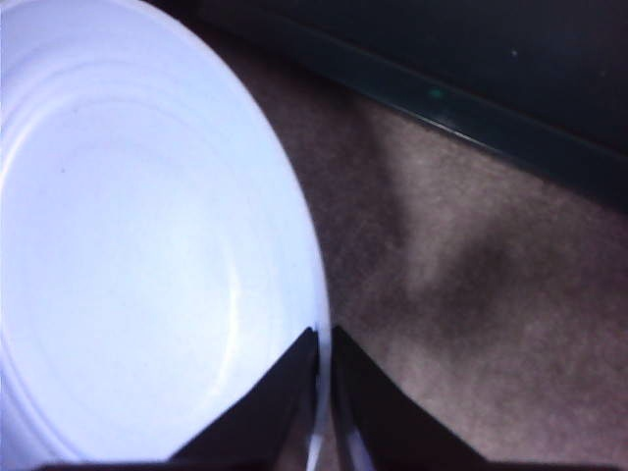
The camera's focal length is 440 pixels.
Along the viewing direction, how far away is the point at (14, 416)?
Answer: I'd say 18.5 cm.
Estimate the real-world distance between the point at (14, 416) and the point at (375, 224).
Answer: It comes to 17.4 cm.
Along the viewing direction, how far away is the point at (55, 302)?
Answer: Roughly 18.4 cm from the viewpoint.
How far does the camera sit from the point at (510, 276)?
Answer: 11.6 cm.
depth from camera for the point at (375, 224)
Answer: Roughly 13.0 cm.
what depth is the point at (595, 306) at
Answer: Depth: 10.8 cm.
